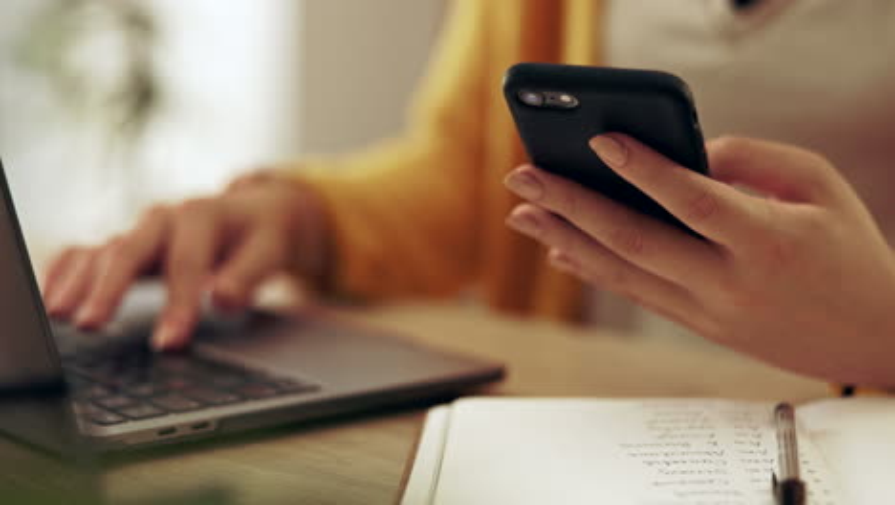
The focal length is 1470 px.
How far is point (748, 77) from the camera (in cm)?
89.5
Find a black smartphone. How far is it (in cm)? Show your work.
Location: (601, 111)
Endpoints: (505, 96), (704, 150)
Size in the image = √((704 - 505)² + (150 - 96)²) = 206 px
Actual size ≈ 8.1 cm
Depth = focal length × actual size / size in the image = 1470 × 8.1 / 206 = 57.8 cm
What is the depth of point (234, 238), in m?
0.902
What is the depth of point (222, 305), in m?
0.848
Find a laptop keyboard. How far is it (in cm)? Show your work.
Location: (163, 383)
Endpoints: (69, 383), (318, 387)
Size in the image = √((318 - 69)² + (387 - 383)²) = 249 px
Actual size ≈ 11.2 cm
Depth = focal length × actual size / size in the image = 1470 × 11.2 / 249 = 66.1 cm
